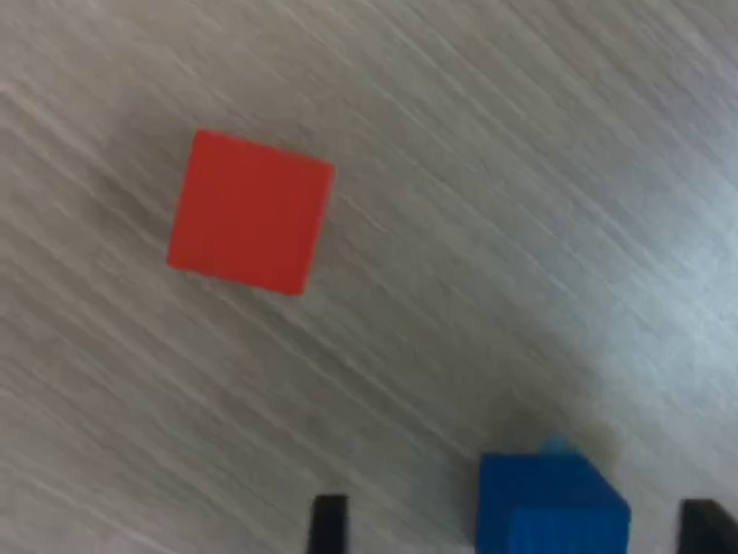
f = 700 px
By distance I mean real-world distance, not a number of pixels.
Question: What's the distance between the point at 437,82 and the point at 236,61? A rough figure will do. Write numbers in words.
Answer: four centimetres

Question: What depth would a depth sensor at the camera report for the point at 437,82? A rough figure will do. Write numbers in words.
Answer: fifteen centimetres

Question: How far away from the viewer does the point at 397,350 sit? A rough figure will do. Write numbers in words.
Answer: sixteen centimetres

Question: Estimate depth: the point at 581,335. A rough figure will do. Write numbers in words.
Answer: sixteen centimetres

